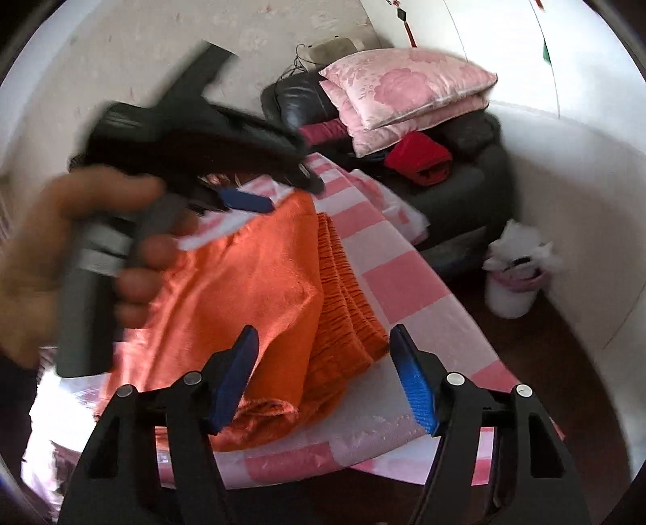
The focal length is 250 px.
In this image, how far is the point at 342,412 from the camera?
118mm

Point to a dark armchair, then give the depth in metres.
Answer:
(456,189), 0.662 metres

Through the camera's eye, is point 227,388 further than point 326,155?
No

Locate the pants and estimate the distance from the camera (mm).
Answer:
(261, 290), 172 mm

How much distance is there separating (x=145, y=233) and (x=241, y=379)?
0.086m

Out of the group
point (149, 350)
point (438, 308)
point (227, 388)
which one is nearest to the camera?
point (227, 388)

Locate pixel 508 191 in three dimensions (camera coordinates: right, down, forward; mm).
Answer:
(627, -268, 665)

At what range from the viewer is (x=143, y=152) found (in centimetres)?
7.7

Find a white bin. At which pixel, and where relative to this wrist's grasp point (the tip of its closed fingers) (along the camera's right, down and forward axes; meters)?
[512,282], offset (0.570, 0.006, 0.483)

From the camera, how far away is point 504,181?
648 mm

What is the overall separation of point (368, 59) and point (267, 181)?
64.1 cm

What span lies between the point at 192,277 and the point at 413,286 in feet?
0.698

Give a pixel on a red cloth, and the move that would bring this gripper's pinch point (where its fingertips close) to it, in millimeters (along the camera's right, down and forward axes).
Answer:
[420,157], offset (278, -366, 521)

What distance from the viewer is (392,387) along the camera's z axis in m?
0.120

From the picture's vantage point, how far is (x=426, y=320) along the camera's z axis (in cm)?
14.3

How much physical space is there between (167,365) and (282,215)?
161 mm

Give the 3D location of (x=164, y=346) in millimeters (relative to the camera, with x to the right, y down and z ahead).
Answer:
(-131, 63, 165)

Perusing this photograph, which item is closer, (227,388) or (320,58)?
(227,388)

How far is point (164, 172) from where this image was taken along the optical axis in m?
0.095

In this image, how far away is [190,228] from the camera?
0.130 metres

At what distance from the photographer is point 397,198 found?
25.56 inches
